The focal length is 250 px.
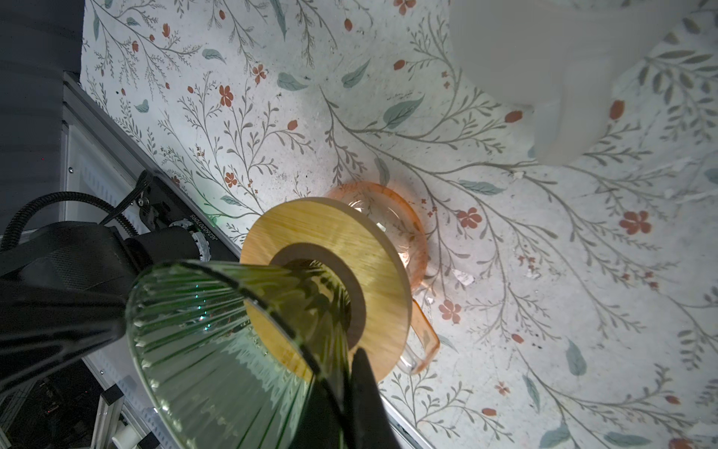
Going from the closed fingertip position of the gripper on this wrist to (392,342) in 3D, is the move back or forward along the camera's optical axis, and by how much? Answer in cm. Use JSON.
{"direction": "forward", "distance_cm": 2.2}

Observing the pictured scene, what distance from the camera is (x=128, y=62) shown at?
0.296 metres

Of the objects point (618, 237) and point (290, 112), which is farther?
point (290, 112)

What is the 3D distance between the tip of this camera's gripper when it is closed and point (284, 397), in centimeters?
5.4

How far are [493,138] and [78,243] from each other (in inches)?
12.83

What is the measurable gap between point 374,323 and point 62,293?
0.367 ft

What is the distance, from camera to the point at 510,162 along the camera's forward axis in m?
0.166

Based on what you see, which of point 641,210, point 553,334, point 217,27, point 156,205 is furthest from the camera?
point 156,205

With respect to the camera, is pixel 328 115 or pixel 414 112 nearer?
pixel 414 112

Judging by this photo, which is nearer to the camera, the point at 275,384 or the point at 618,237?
the point at 275,384

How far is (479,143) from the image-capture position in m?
0.171

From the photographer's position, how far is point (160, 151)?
1.010 feet

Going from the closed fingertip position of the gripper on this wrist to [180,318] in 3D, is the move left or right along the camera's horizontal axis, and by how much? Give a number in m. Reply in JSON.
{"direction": "left", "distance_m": 0.068}

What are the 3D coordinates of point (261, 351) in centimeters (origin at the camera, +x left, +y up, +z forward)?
(4.5, -6.6, 13.3)

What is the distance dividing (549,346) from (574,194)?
0.104m

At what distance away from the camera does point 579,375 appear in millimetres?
177

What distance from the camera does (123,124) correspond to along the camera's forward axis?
0.327 m

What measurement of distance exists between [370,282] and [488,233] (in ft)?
0.375

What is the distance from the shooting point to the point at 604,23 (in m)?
0.083

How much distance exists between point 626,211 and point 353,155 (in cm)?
17.7

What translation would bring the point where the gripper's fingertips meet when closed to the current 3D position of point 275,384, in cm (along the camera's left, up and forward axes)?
(3.5, -2.9, 3.4)

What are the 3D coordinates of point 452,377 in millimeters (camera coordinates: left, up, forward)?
(-91, -128, 217)

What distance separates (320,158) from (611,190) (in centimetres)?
19.9

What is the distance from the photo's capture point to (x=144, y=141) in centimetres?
31.5

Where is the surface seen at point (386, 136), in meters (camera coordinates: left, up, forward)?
(-0.030, 0.060, 0.195)

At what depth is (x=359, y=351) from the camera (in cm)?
9.0

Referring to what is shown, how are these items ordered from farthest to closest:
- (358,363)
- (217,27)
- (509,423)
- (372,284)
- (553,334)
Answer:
(217,27) → (509,423) → (553,334) → (372,284) → (358,363)
